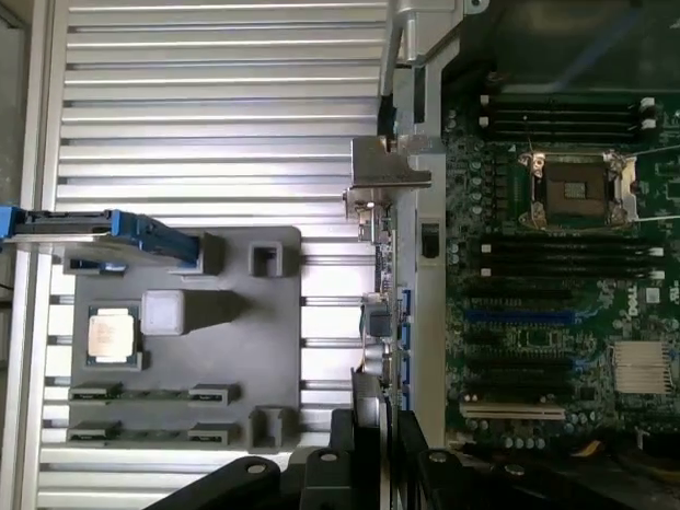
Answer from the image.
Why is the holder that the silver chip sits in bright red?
It isn't red; the holder the silver chip sits in is grey.

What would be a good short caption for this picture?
Loose parts beside a green motherboard

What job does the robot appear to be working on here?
Assembling or disassembling a computer

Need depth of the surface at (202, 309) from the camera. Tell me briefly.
Maybe 309mm.

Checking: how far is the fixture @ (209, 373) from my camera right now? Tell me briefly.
Estimated at 400mm.

